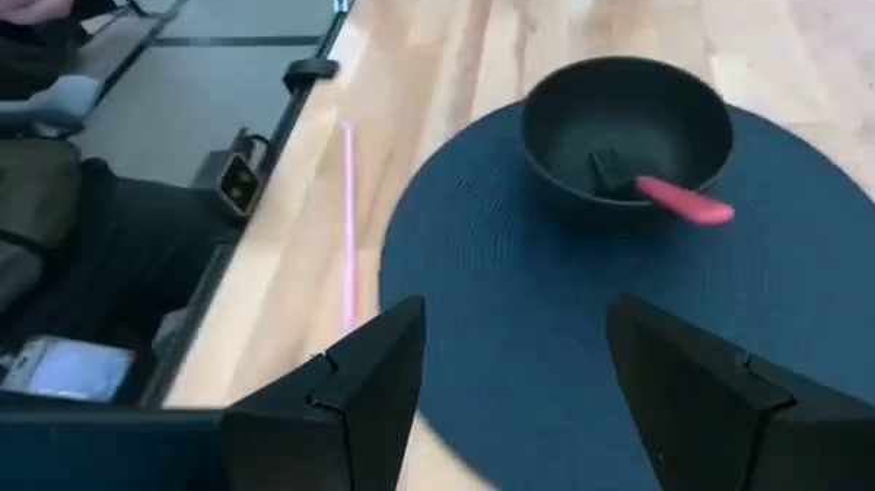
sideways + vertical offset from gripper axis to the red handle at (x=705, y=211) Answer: 11.1 centimeters right; 2.0 centimeters down.
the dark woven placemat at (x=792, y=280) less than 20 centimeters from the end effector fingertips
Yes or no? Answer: No.
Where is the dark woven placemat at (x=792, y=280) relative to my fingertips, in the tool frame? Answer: 21.6 centimeters right; 9.2 centimeters down; 20.1 centimeters forward.
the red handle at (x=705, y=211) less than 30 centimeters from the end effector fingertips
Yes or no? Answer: Yes.
